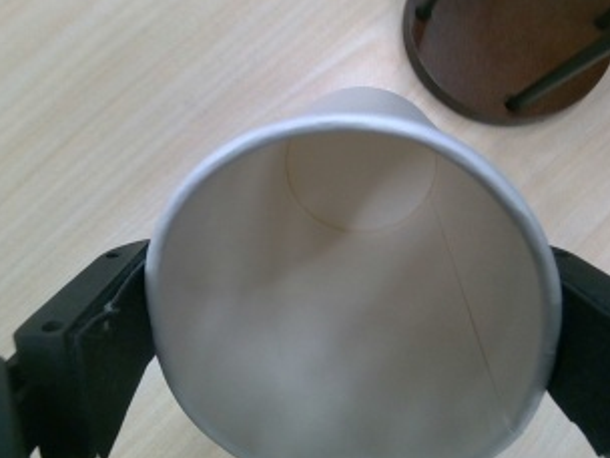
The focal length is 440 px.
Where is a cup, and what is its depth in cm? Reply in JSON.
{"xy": [356, 288], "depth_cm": 14.1}
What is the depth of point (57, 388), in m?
0.064
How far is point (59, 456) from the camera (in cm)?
6.8
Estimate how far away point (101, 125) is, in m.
0.227
